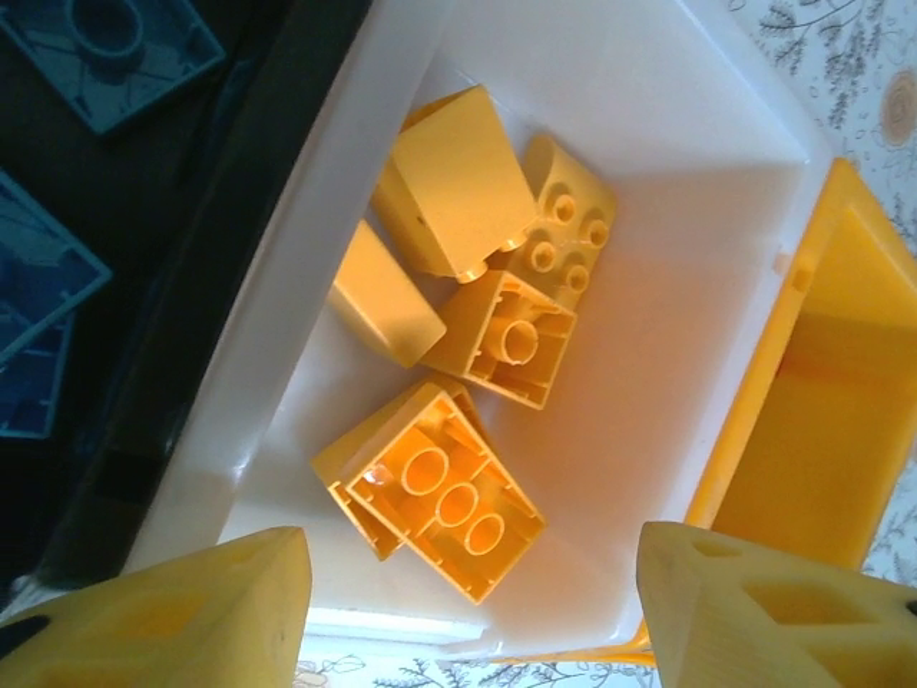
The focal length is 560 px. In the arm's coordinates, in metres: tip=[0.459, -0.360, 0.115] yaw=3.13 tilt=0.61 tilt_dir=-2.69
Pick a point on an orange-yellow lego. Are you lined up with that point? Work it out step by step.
Orange-yellow lego: pixel (419, 466)
Spot straight below the gripper: (317, 413)
Gap right in the picture ≈ 0.014 m
Gap up in the picture ≈ -0.007 m
Picture right, in the arm's axes = (cos(yaw), sin(yaw)) = (cos(3.13), sin(3.13)) = (-1.000, 0.012)
Picture up, in the arm's axes = (-sin(yaw), cos(yaw)) = (-0.012, -1.000)
Move = gap right × picture right + gap up × picture up = 0.014 × (-1.000, 0.012) + (-0.007) × (-0.012, -1.000) = (-0.014, 0.007) m
Goal = tip + move = (0.459, -0.360) + (-0.014, 0.007) = (0.445, -0.353) m
Distance to move = √((-0.014)² + 0.007²) = 0.016 m
Lined up (within 0.02 m)? 0.016 < 0.02, so yes
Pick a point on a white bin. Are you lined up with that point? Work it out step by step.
White bin: pixel (654, 89)
Spot straight below the gripper: (317, 413)
Gap right in the picture ≈ 0.074 m
Gap up in the picture ≈ 0.087 m
Picture right, in the arm's axes = (cos(yaw), sin(yaw)) = (cos(3.13), sin(3.13)) = (-1.000, 0.012)
Picture up, in the arm's axes = (-sin(yaw), cos(yaw)) = (-0.012, -1.000)
Move = gap right × picture right + gap up × picture up = 0.074 × (-1.000, 0.012) + 0.087 × (-0.012, -1.000) = (-0.075, -0.086) m
Goal = tip + move = (0.459, -0.360) + (-0.075, -0.086) = (0.384, -0.446) m
Distance to move = √((-0.075)² + (-0.086)²) = 0.114 m
Lined up (within 0.02 m)? 0.114 ≥ 0.02, so no
